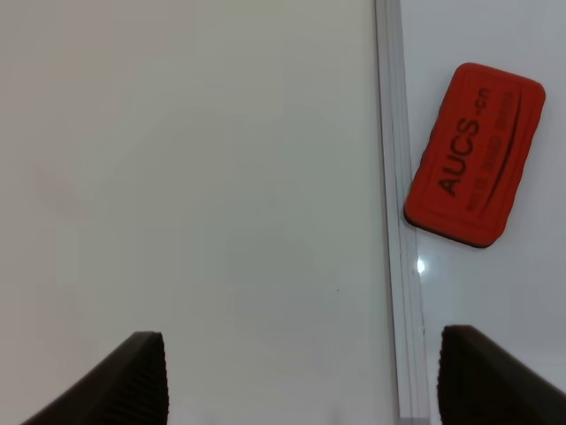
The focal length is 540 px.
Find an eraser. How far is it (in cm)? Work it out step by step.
Pixel: (461, 198)
Edge pixels: (447, 236), (504, 71)
Size in pixels = √((504 − 447)² + (236 − 71)²) = 175 px
Real size ≈ 11.2 cm
Distance = focal length × real size / size in pixels = 540 × 11.2 / 175 = 34.6 cm
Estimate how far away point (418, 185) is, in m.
0.329
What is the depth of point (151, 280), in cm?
35.2
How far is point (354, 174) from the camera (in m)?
0.356
